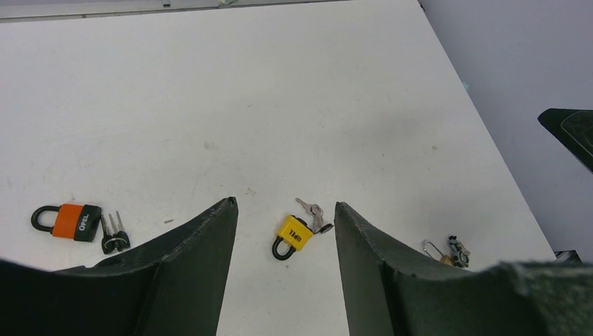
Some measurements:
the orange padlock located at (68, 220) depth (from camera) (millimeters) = 372
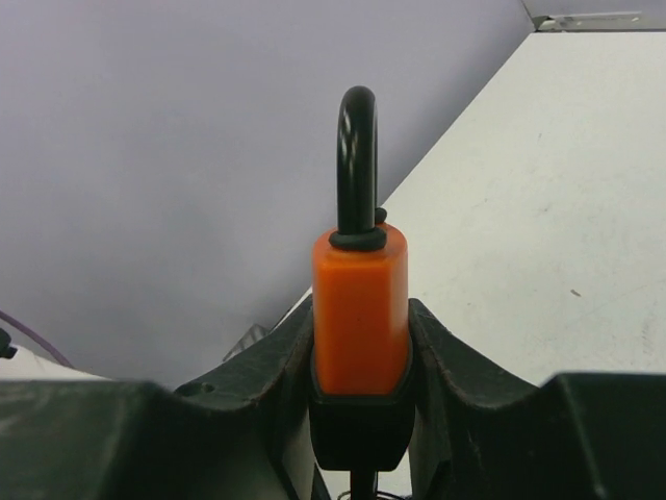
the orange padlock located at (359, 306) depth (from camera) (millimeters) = 93
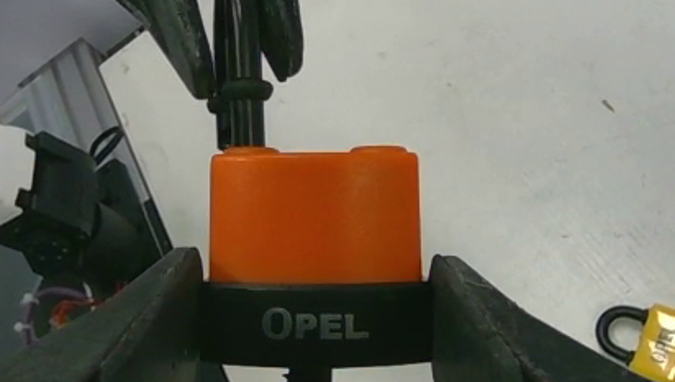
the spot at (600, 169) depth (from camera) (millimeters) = 498
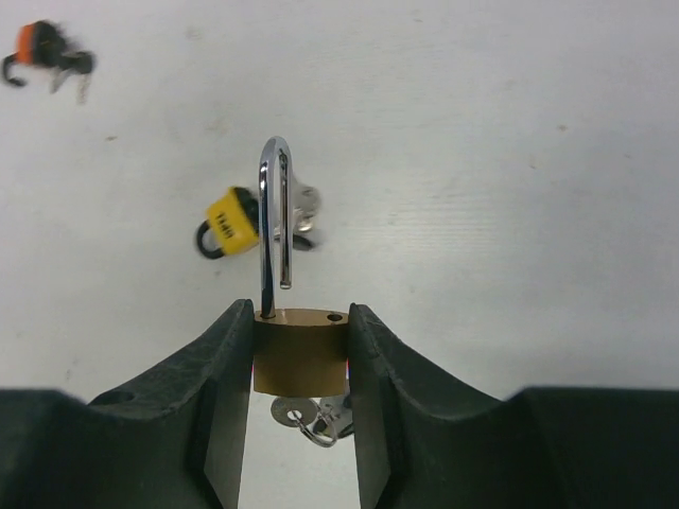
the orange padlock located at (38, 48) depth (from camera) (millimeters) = 454
